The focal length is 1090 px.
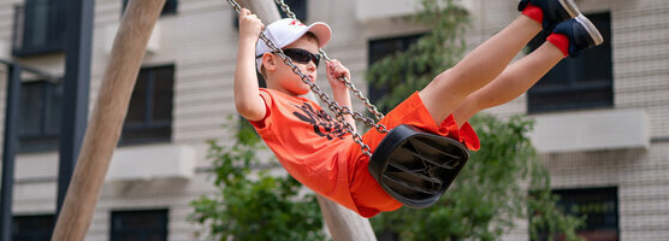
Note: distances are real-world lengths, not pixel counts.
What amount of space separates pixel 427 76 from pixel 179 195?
6.80 metres

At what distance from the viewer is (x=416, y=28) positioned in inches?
707

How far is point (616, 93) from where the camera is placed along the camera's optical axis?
1668 centimetres

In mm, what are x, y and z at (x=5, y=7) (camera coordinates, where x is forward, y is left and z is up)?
(22604, 6978, 2389)

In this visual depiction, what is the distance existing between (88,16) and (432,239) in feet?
21.1

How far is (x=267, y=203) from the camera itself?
12.0 metres

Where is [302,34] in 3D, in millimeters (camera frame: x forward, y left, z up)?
(4628, 136, 366)

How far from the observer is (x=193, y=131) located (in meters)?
19.8

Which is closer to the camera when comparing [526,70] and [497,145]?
[526,70]

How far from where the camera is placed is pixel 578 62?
56.0 feet

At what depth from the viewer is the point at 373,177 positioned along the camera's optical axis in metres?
3.91

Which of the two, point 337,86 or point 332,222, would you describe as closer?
point 337,86

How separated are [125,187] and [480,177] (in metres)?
9.25

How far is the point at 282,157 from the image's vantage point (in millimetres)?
4331

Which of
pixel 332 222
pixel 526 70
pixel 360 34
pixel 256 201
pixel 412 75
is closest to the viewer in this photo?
pixel 526 70

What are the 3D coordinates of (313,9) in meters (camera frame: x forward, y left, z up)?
(19.15, 0.37, 1.96)

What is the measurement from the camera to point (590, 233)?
54.7 feet

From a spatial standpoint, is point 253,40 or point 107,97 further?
point 107,97

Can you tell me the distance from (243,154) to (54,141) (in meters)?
10.4

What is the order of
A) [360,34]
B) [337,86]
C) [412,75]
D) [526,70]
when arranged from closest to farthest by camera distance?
[526,70]
[337,86]
[412,75]
[360,34]

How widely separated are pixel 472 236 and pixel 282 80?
29.7ft

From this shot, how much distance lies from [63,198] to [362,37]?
1147 cm

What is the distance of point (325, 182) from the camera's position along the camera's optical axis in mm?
4091
